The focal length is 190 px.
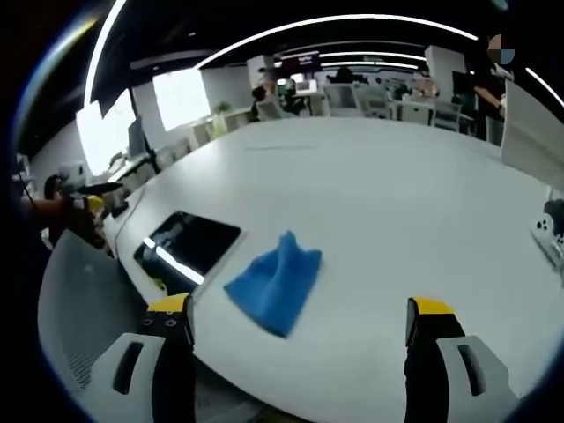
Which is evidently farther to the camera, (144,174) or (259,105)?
(259,105)

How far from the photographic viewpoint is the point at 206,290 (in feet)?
0.684

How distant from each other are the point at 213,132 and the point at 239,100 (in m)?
1.603

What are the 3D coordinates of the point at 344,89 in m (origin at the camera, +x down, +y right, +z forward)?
(-1.329, 0.554, 1.569)

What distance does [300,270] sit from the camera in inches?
8.09

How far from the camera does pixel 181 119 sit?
3.393m

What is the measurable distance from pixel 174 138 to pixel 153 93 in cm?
129.4

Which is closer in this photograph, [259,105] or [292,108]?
[259,105]

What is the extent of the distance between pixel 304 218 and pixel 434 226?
0.214m

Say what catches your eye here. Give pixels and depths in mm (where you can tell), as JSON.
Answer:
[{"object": "crumpled blue cloth", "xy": [275, 282], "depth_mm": 189}, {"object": "white table", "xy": [423, 220], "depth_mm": 241}, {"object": "mirror", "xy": [188, 247]}]

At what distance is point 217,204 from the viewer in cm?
37.3

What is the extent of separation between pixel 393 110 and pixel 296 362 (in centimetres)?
292.4

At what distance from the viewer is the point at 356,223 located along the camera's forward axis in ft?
0.869

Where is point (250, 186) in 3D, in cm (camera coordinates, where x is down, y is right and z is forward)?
(-6.7, -9.2, 41.0)

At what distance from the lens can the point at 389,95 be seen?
193.6 centimetres

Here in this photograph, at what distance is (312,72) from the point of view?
7.618 ft

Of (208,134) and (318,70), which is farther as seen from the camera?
(208,134)

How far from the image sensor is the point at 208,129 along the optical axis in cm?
365.8
